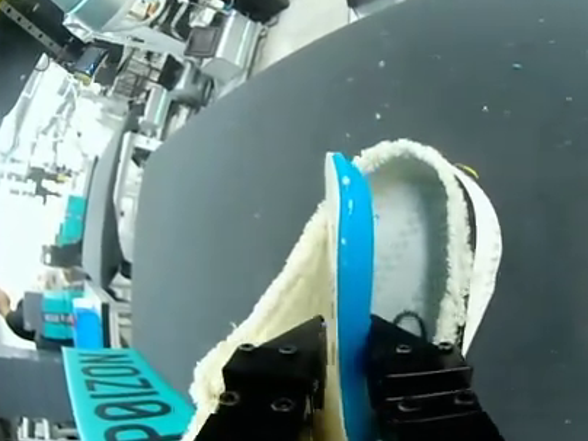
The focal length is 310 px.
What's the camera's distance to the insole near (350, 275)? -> The insole near (350, 275) has a depth from the camera of 3.8 in.
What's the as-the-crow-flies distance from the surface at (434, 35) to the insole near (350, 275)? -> From the surface at (434, 35) to the insole near (350, 275) it is 6.8 in.
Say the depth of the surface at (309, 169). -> The depth of the surface at (309, 169) is 8.9 in.
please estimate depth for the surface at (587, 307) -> The z-distance from the camera to the surface at (587, 307) is 3.4 in.
